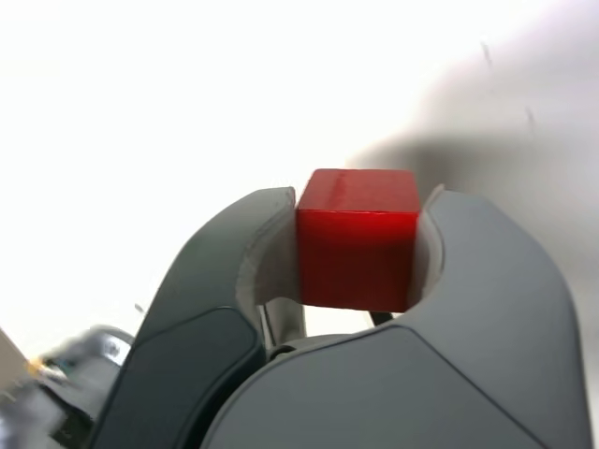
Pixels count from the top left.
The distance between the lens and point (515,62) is 20.7 cm.
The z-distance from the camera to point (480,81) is 21.6 cm.
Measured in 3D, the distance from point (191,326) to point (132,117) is 26.0 cm.
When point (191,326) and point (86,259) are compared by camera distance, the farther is point (86,259).
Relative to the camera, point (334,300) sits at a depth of 12.4 cm.
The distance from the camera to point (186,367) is 6.4 cm.
